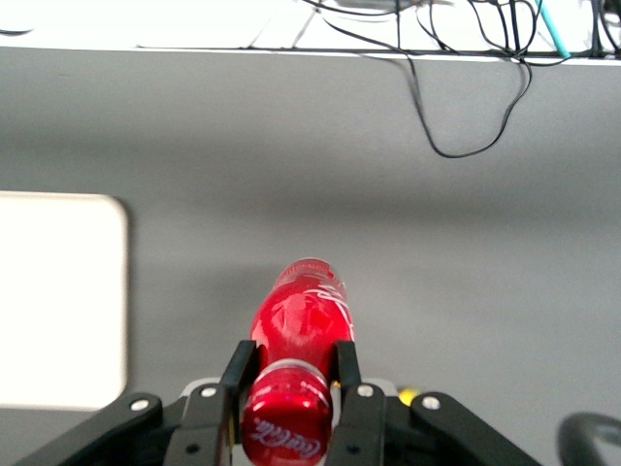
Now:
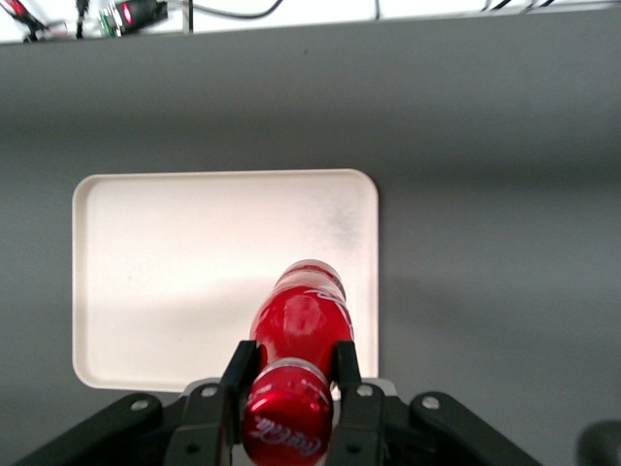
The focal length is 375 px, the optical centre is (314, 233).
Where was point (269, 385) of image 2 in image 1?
moved
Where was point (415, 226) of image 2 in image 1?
[166, 252]
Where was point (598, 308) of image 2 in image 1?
hidden
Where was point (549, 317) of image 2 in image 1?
hidden
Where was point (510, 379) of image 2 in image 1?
hidden
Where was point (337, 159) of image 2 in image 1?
[96, 186]
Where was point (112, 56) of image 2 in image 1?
out of view
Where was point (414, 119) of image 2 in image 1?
[168, 153]
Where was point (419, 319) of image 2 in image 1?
[168, 336]
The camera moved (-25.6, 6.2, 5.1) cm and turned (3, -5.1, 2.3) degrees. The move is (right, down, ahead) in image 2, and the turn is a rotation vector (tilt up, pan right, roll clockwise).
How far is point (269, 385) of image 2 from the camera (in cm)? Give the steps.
Same point in image 1: it moved, so can't triangulate
Depth ≈ 11.3 cm
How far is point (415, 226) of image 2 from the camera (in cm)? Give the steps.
Same point in image 1: (166, 252)
Lens distortion: small
Without the rotation = (166, 252) rotated by (-3, 5.1, -2.3) degrees = (204, 276)
Parallax in x = 204 − 415 = -211 px
Pixels from centre = 204 − 314 = -110 px
Depth = (focal length × move right − pixels from centre × move ahead) ÷ parallax = (375 × (-25.6) − (-110) × 5.1) ÷ (-211) = (-9600 − (-561)) ÷ (-211) = -9039 ÷ (-211) = 42.8 cm
